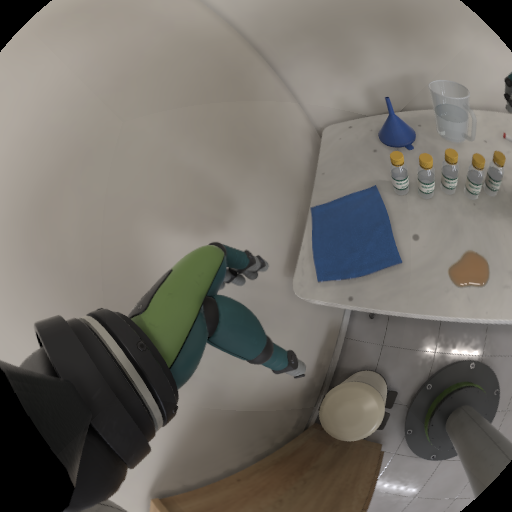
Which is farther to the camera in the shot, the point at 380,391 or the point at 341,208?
the point at 380,391

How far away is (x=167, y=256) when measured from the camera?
0.872ft

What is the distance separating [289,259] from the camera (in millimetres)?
499

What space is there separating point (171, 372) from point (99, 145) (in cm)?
27.9

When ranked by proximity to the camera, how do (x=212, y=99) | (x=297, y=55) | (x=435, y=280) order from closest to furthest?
(x=435, y=280)
(x=212, y=99)
(x=297, y=55)

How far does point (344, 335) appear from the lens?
929 mm

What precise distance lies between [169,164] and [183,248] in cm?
13.1

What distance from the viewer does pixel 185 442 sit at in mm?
265

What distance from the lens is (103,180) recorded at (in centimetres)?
18.7

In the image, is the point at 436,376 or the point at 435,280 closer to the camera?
the point at 435,280

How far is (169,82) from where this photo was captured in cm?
22.4

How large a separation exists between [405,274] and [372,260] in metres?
0.07

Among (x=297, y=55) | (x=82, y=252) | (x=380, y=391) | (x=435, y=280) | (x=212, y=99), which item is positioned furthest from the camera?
(x=380, y=391)

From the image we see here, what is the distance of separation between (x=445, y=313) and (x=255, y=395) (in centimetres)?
46.7

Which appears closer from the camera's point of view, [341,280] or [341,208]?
[341,280]

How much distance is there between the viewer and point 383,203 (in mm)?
353

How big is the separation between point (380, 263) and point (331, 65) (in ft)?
1.90

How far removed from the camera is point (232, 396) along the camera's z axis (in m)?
0.37

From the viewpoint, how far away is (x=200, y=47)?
24.6cm

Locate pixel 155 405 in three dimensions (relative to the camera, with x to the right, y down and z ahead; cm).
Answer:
(-3.4, 5.1, 4.7)

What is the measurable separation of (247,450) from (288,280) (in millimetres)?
576

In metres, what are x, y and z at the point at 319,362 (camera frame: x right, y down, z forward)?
(0.271, 0.454, 0.727)

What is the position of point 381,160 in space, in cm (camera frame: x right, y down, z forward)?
(32.1, -24.4, 39.3)
